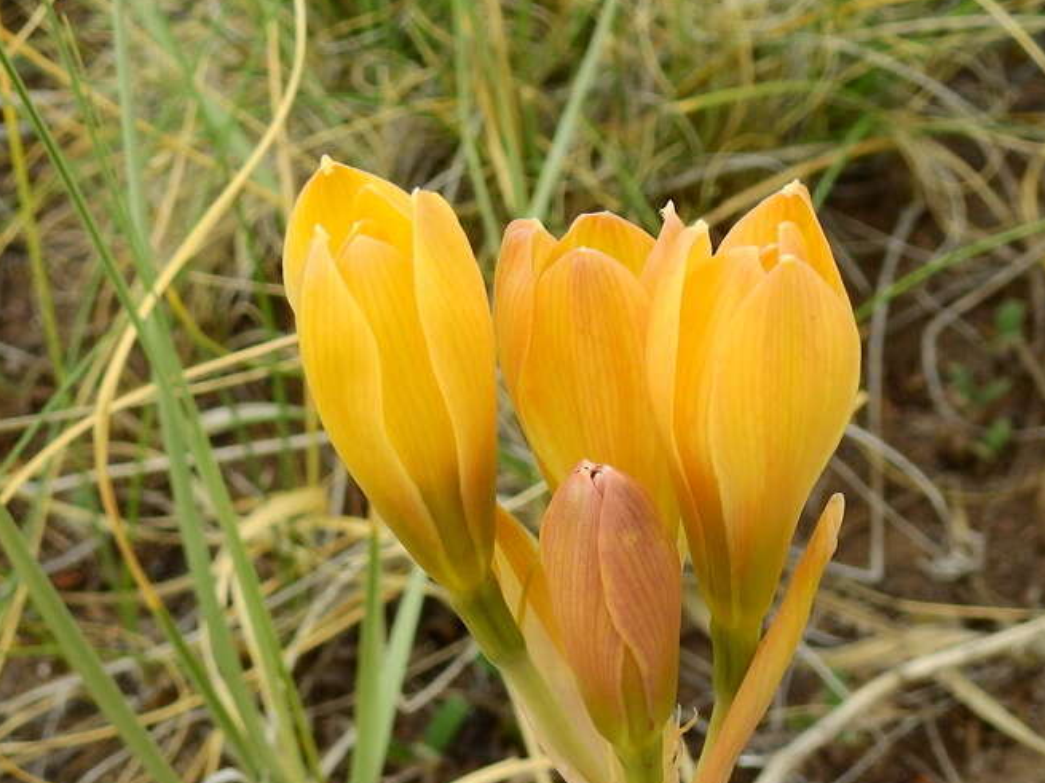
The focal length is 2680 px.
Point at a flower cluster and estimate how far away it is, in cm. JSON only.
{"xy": [616, 453], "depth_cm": 26.0}
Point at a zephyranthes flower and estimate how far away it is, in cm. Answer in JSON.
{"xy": [747, 394], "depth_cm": 24.9}
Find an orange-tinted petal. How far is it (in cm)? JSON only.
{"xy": [458, 353], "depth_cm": 25.7}
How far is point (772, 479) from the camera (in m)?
0.26
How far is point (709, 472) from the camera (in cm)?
25.9
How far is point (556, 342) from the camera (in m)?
0.26
